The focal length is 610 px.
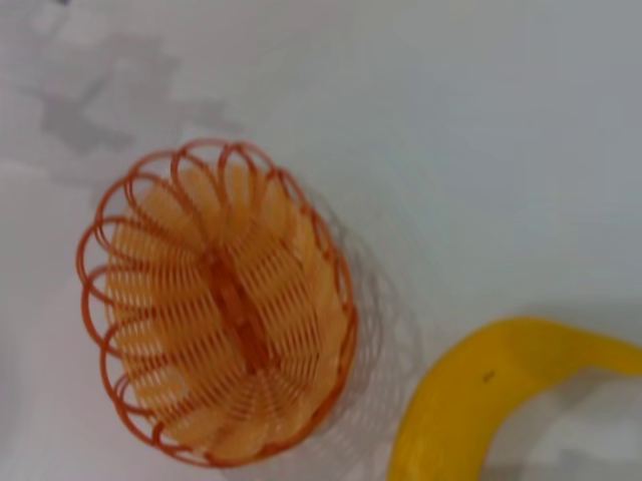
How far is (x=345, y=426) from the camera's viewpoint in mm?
286

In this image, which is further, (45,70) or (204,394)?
(45,70)

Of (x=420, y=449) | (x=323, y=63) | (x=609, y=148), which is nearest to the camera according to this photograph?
(x=420, y=449)

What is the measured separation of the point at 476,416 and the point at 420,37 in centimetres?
25.0

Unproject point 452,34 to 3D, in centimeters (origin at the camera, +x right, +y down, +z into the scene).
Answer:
(8.0, -13.3, 39.2)

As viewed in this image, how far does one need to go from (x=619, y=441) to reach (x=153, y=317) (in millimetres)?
228

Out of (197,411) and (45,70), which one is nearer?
(197,411)

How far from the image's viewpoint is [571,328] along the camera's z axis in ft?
0.901

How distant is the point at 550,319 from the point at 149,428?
0.193 meters

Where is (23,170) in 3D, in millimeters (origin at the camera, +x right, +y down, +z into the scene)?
(-207, -48, 418)

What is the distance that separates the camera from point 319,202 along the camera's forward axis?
0.350 m

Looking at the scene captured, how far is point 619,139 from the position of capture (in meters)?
0.328

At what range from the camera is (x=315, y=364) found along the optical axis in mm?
290

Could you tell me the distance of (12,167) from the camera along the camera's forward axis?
1.385 ft

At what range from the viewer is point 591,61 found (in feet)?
1.171

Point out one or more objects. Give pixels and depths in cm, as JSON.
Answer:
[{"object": "banana", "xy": [492, 391], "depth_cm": 25.6}, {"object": "basket", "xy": [222, 300], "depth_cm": 32.7}]

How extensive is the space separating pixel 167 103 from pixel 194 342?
0.609 ft

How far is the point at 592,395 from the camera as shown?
26.6 centimetres
